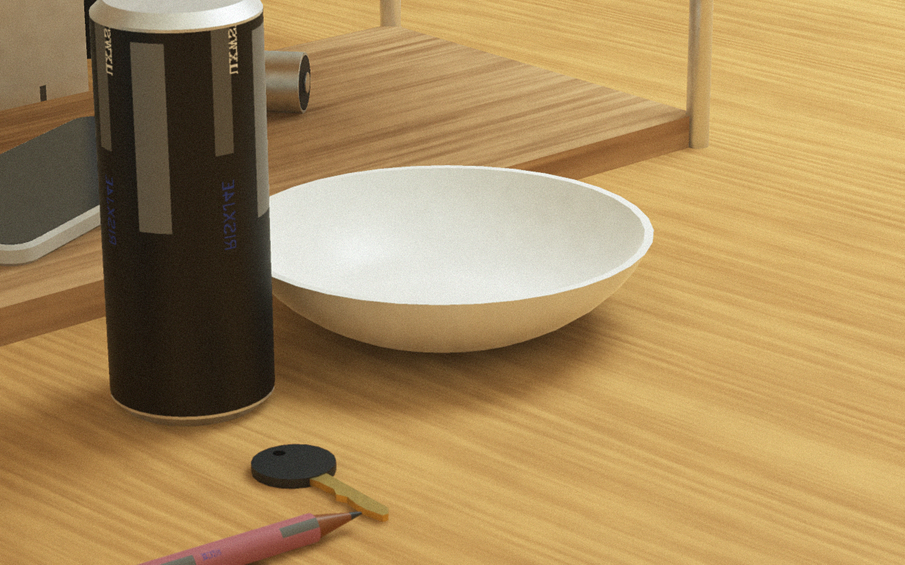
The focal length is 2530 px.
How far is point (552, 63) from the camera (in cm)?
119.5
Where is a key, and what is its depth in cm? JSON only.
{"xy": [310, 473], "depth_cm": 75.7}
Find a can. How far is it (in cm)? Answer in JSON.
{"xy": [184, 206], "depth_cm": 76.9}
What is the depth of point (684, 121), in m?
1.064
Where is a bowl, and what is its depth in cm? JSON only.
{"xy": [450, 254], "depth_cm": 92.6}
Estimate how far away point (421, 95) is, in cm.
109.7
